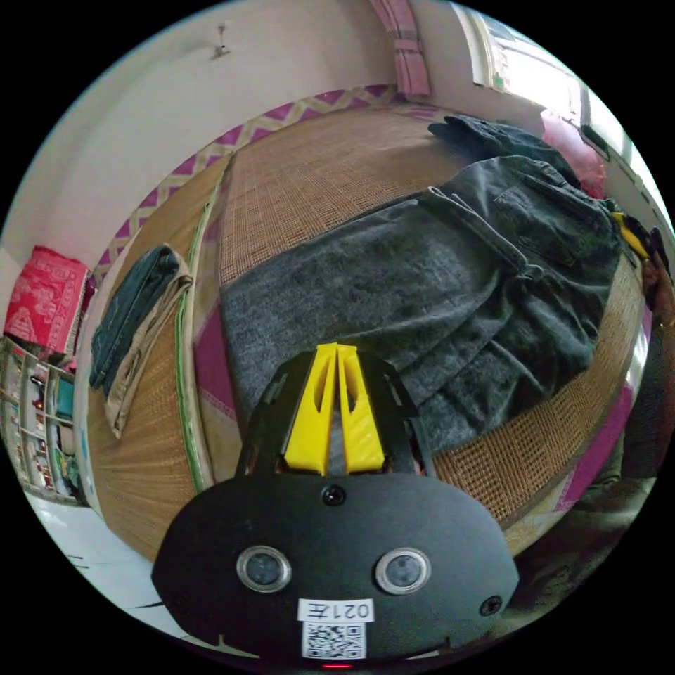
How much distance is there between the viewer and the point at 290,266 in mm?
283

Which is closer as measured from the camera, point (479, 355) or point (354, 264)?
point (479, 355)

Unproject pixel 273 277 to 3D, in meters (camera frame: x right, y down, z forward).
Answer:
(-0.105, -0.099, 0.283)

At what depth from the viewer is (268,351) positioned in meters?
0.242

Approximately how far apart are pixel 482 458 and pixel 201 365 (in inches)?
16.54

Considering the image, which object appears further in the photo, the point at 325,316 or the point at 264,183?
the point at 264,183

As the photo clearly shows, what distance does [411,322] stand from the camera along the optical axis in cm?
21.0

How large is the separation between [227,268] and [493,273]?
0.446 meters

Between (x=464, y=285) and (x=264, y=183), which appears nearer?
(x=464, y=285)

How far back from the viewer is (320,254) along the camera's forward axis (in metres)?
0.276

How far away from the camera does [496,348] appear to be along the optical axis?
18.0cm

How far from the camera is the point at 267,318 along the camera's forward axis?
0.259 meters

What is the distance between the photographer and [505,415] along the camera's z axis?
0.158 meters

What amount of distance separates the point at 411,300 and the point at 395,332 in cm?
4.8

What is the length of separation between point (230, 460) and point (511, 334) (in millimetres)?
399

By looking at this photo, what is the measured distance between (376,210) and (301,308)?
22.4cm

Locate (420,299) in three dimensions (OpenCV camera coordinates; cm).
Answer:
(9.3, -5.1, 22.0)

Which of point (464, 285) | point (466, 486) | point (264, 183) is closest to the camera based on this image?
point (466, 486)

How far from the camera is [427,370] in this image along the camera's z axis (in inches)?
7.44

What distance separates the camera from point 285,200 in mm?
389

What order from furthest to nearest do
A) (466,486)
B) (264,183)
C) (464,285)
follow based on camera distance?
(264,183) → (464,285) → (466,486)

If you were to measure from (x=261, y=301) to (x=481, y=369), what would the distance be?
0.961ft

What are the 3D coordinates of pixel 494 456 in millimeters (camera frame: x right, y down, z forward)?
(160, 119, 151)
